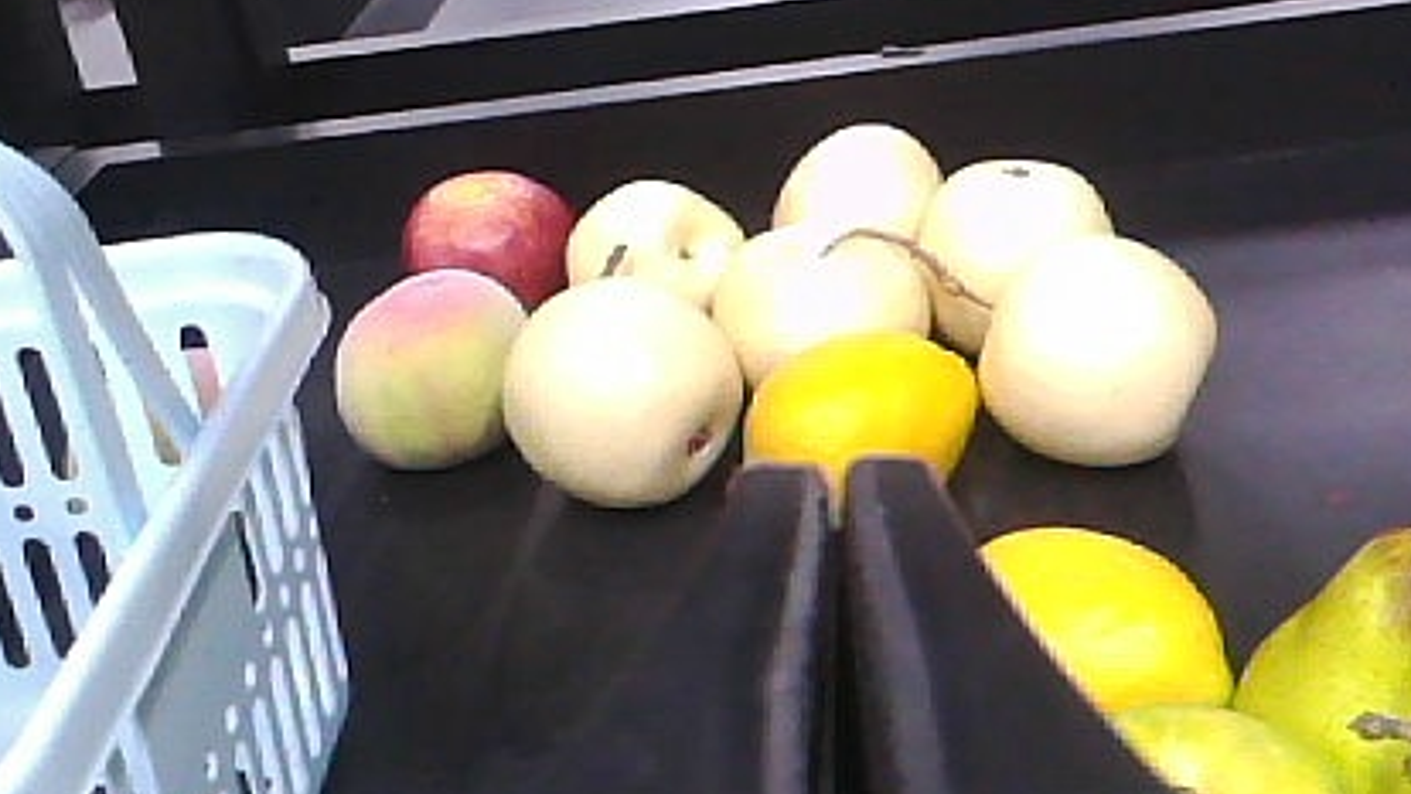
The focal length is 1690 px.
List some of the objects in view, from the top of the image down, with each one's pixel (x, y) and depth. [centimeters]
green apple: [863, 175]; 69.7 cm
green apple: [986, 219]; 65.3 cm
red apple: [509, 226]; 72.1 cm
green apple: [669, 233]; 68.6 cm
green apple: [785, 291]; 62.9 cm
green apple: [1095, 352]; 56.7 cm
pink peach: [417, 373]; 63.5 cm
green apple: [625, 393]; 58.5 cm
yellow lemon: [840, 400]; 56.5 cm
yellow lemon: [1126, 625]; 44.2 cm

